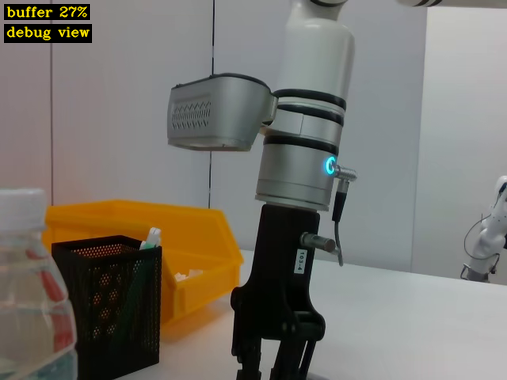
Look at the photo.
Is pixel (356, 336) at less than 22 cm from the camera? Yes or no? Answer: No
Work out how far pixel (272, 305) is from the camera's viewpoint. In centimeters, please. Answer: About 34.3 cm
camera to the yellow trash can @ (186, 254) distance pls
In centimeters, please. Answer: About 62.7 cm
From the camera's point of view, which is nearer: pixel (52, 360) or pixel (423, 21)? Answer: Pixel (52, 360)
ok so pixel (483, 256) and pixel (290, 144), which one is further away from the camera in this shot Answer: Pixel (483, 256)
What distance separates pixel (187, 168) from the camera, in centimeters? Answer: About 90.7 cm
